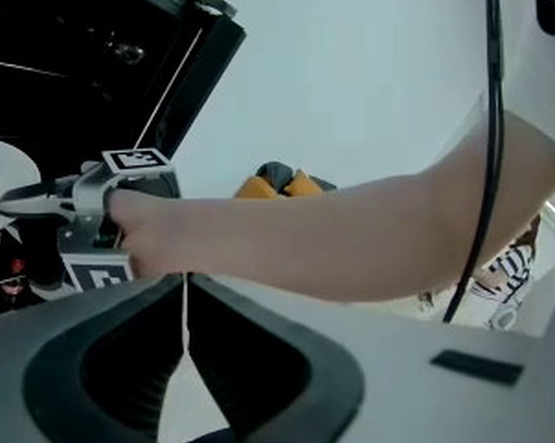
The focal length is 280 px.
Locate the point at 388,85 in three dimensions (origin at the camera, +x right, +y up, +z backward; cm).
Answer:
(71.5, 77.1, -158.4)

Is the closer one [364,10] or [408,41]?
[364,10]

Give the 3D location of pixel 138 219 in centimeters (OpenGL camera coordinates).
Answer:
(-11.1, -0.3, -21.1)

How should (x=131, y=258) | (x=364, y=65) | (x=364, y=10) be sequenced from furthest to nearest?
(x=364, y=65) → (x=364, y=10) → (x=131, y=258)

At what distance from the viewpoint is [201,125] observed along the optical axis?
109.5 cm

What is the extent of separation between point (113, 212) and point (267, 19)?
1.002 m

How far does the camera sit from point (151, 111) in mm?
313

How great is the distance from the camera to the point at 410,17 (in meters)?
1.278

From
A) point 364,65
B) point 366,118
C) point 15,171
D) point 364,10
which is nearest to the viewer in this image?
point 15,171

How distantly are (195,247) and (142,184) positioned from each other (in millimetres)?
92

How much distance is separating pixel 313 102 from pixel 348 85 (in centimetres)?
23.4

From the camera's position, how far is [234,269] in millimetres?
216

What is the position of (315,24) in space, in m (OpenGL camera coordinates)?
(0.207, 0.795, -1.001)

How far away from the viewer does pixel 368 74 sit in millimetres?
1413

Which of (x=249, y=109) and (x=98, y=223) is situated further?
(x=249, y=109)

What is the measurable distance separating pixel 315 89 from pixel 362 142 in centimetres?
71.4

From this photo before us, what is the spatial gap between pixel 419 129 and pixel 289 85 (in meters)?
1.558

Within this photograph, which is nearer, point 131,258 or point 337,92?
point 131,258

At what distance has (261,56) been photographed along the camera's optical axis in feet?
3.233

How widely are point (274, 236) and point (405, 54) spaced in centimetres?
175.6

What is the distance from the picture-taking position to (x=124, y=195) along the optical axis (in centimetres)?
21.7

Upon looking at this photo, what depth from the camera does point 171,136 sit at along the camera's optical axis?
0.346 m

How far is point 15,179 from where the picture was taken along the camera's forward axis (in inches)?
8.93
